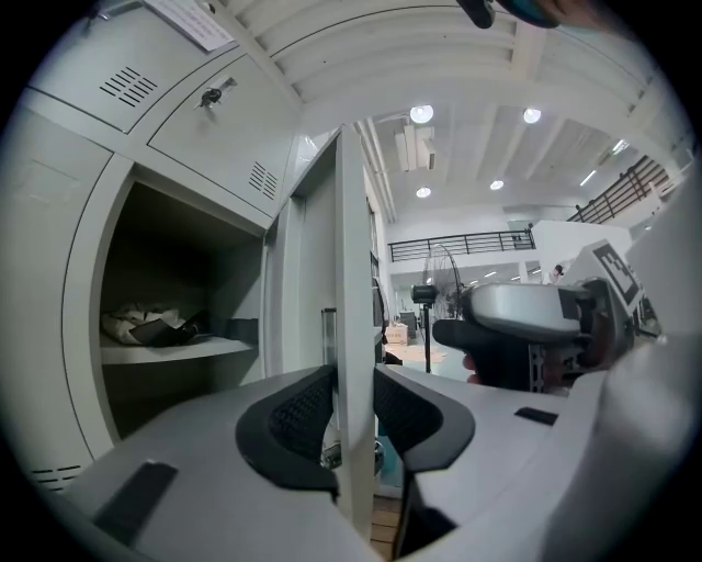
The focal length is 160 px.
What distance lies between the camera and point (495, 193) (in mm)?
4528

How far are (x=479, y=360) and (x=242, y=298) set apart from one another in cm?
44.1

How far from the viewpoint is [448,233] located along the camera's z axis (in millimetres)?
5486

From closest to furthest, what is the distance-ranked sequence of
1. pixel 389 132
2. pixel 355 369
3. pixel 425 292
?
pixel 355 369 < pixel 425 292 < pixel 389 132

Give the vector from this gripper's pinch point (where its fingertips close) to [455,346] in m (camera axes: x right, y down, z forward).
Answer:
(0.096, 0.009, 0.033)

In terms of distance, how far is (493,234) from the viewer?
15.999 ft

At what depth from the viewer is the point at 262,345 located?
0.839 feet

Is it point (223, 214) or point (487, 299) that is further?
point (223, 214)

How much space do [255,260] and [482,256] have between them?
686.9 cm

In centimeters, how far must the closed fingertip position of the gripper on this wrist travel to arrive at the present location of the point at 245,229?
29.8

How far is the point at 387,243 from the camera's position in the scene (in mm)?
6268

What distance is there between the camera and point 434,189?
198.54 inches

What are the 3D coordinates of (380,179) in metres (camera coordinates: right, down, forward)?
(0.877, -3.059, 4.396)

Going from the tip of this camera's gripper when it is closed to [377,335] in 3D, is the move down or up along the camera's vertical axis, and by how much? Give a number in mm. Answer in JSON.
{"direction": "down", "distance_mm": 364}

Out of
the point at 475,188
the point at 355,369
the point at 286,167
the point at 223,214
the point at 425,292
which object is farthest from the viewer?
the point at 475,188

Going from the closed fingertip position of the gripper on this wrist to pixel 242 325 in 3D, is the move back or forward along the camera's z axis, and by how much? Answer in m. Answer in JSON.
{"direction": "forward", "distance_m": 0.178}

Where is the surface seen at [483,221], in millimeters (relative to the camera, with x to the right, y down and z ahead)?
(4923, -2296, 4984)

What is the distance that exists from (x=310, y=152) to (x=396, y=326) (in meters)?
3.97

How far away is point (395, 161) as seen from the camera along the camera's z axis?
413.2 cm

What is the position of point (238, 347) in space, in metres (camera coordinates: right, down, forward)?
(-0.195, 0.113, 0.247)

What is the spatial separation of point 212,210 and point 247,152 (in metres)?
0.14

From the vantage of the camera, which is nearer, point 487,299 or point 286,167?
point 487,299

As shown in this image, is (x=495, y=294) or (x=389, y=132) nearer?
(x=495, y=294)

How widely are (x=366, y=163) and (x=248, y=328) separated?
15.328ft

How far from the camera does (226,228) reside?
0.852 ft

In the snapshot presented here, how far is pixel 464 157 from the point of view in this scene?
12.037 ft

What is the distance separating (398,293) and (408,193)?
12.188 feet
